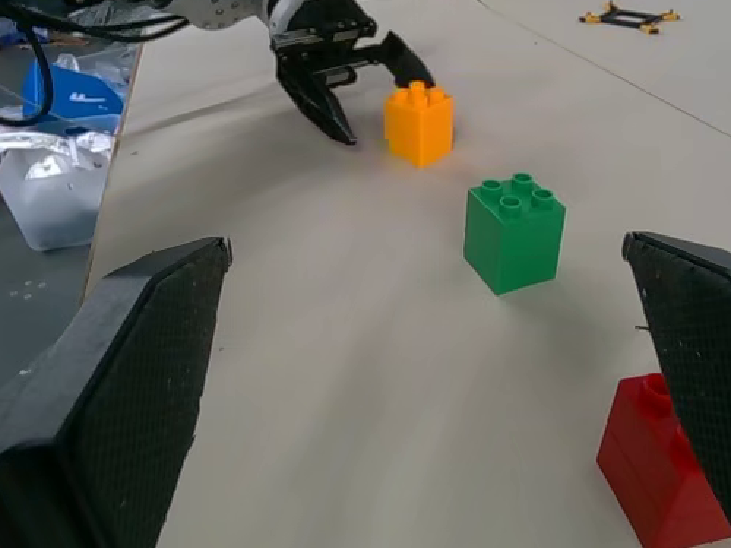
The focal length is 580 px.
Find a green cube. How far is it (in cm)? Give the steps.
Pixel: (515, 231)
Opposite edges: (514, 174), (514, 290)
Span in the image = 290 − 174 = 116 px
Actual span ≈ 5.2 cm
Distance from the camera = focal length × actual span / span in the image = 580 × 5.2 / 116 = 26.0 cm
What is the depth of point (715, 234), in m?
0.296
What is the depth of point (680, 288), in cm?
8.7
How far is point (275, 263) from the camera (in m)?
0.274
